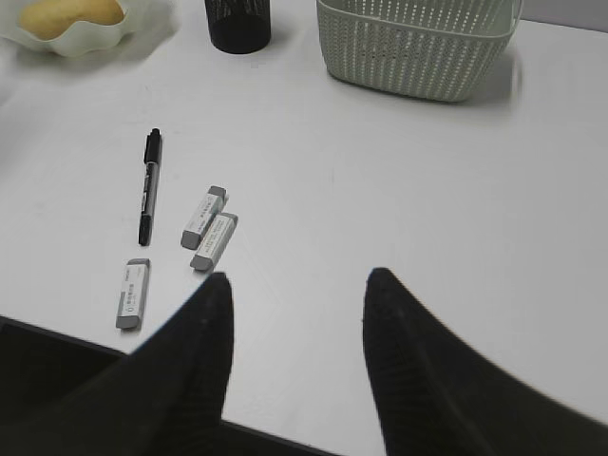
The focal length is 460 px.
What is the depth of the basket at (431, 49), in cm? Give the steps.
Physical span ≈ 17.4 cm
Edges: (322, 50), (502, 50)
Span in the image = 502 - 322 = 180 px
Depth = focal length × physical span / span in the image = 460 × 17.4 / 180 = 44.5 cm
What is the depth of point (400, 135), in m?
0.460
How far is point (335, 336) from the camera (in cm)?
33.3
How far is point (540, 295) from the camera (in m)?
0.353
